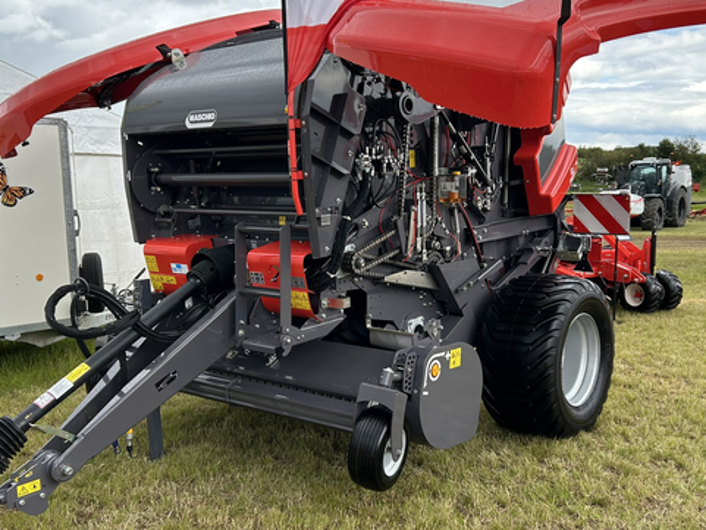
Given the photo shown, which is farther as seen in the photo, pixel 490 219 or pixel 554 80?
pixel 490 219

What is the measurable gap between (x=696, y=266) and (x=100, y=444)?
1146 cm

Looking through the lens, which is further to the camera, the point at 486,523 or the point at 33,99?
the point at 33,99

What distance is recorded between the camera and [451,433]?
135 inches

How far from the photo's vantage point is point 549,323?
4.01 meters

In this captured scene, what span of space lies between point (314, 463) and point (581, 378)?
1.89 meters

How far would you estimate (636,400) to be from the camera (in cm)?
490

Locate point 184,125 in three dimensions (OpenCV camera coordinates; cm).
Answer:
(-91, -76, 385)

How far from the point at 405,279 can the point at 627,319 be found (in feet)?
15.1

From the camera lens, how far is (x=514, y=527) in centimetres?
323

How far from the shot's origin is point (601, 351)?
464cm

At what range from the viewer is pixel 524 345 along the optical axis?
396 cm

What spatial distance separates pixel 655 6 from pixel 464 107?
3.01ft

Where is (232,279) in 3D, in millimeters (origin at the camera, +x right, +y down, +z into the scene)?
(-662, 81, 3910)

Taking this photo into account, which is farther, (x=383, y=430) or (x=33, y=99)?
(x=33, y=99)

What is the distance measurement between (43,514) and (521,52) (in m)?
3.01

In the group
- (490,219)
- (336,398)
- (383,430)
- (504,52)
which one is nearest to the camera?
(504,52)

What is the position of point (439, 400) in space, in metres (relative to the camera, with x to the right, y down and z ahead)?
(0.42, 0.65, 3.34)

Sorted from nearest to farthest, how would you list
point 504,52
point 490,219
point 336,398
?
point 504,52, point 336,398, point 490,219

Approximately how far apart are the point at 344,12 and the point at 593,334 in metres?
2.73

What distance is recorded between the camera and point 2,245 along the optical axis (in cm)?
592

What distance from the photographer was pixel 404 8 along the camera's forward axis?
2871 millimetres

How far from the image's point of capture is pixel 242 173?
3.88 meters
